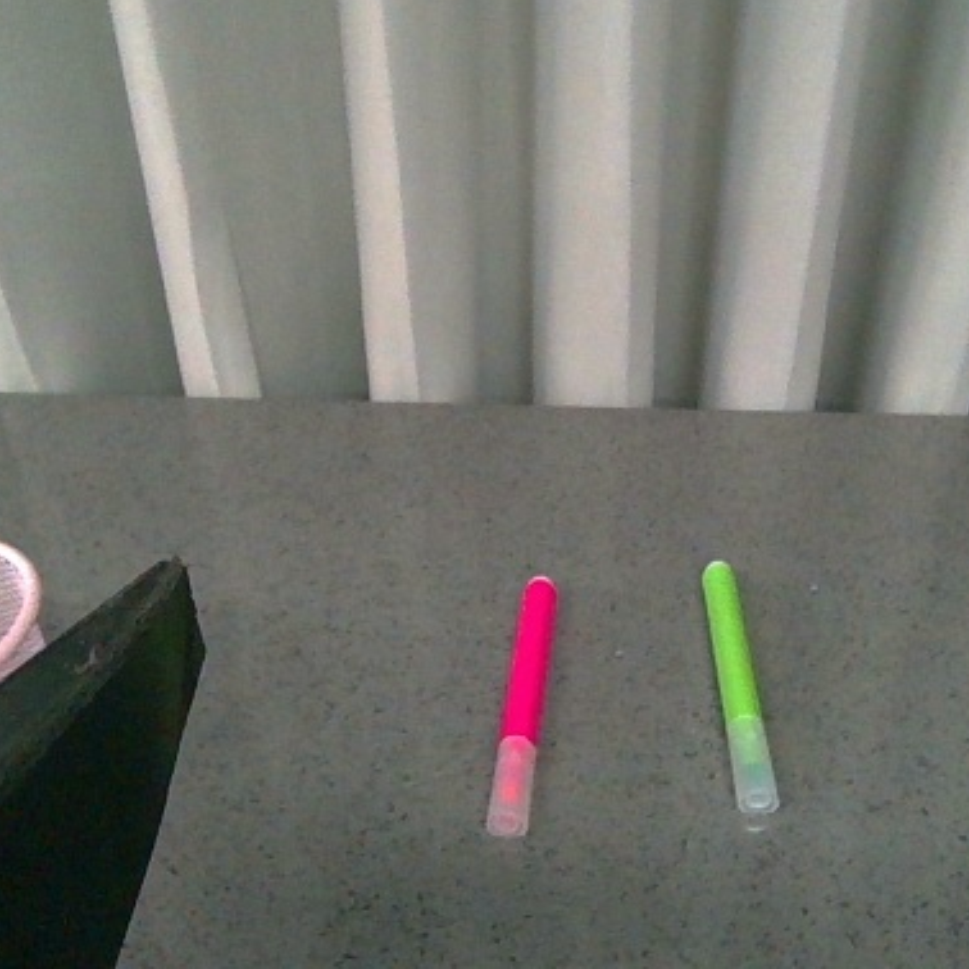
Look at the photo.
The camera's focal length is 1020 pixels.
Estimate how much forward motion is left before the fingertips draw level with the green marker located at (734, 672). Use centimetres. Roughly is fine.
Roughly 24 centimetres.

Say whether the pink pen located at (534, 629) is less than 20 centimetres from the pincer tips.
No.

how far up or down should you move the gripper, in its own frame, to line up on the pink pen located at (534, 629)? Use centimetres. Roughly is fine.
Down: 26 centimetres.

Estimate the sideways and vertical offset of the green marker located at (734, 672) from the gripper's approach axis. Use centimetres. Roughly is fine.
Right: 8 centimetres; down: 26 centimetres.

